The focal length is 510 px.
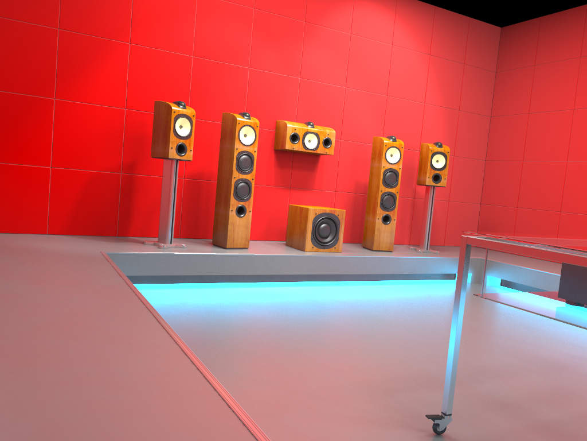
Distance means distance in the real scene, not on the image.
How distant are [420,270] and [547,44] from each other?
2785 millimetres

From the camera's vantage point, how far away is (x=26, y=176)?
3.68 metres

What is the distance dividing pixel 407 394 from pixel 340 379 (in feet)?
0.91

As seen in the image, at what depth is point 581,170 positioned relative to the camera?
4843mm

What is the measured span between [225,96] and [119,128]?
92 centimetres

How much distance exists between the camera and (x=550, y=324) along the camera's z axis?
347cm

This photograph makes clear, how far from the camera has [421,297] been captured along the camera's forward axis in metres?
3.99

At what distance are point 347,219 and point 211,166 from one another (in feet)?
4.87

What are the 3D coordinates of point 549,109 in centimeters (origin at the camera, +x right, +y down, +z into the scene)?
(260, -112, 517)

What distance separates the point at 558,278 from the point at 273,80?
9.58 feet

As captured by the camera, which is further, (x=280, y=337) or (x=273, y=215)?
(x=273, y=215)

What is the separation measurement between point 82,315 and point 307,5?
3675mm

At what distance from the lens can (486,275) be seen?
478cm

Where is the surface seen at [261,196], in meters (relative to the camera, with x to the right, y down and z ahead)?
(-0.29, -0.22, 4.57)

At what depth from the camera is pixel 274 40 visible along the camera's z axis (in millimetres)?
4476

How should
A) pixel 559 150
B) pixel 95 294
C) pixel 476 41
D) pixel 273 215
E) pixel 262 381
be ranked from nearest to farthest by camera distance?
pixel 262 381, pixel 95 294, pixel 273 215, pixel 559 150, pixel 476 41

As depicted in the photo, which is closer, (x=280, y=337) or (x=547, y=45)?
(x=280, y=337)

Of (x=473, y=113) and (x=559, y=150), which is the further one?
(x=473, y=113)

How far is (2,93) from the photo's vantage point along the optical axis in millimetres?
3557

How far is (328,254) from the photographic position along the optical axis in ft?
13.4

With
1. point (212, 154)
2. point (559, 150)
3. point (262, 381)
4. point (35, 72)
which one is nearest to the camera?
point (262, 381)

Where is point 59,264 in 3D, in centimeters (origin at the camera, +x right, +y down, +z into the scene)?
(-126, 24, 273)

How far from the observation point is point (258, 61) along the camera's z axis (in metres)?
4.42
